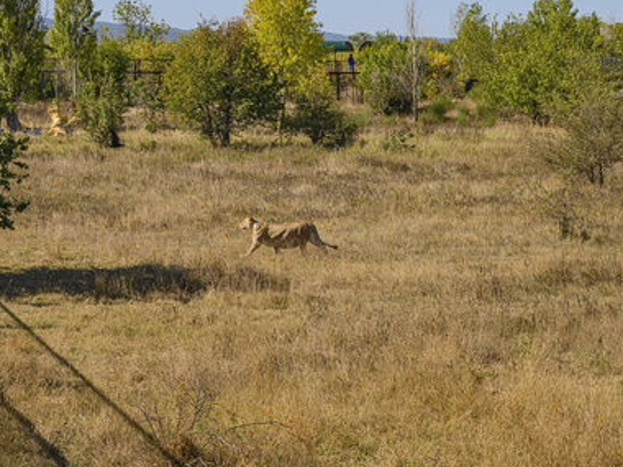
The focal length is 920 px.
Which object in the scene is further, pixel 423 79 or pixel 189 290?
pixel 423 79

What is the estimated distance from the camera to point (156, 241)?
53.4 ft

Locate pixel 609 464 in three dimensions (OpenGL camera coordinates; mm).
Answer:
(2147, -1671, -6744)

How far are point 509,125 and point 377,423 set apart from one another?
116 ft

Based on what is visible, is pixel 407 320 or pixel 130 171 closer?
pixel 407 320

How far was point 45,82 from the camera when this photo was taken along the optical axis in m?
59.0

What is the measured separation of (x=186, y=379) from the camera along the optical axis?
8378 mm

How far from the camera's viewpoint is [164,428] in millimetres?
7007

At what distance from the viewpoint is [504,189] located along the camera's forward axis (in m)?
23.4

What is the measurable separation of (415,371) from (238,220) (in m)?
10.7

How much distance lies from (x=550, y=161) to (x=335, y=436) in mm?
18317

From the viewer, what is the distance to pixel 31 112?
5334cm

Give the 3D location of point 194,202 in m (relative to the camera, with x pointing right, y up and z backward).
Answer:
(-2.67, 0.71, -20.75)

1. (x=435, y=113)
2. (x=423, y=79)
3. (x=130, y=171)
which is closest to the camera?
(x=130, y=171)

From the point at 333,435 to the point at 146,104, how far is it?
34.0m

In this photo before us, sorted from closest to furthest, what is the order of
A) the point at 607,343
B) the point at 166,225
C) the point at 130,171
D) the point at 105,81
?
1. the point at 607,343
2. the point at 166,225
3. the point at 130,171
4. the point at 105,81

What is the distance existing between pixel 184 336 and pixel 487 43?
5061 centimetres

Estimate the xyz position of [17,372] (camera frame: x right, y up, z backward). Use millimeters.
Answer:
(-2744, -1300, -8412)

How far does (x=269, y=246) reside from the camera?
1566 cm

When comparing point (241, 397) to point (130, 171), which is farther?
point (130, 171)

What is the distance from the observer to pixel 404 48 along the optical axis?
59.9 meters

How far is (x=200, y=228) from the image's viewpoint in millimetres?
18020

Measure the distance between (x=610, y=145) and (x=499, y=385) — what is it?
15.9 m
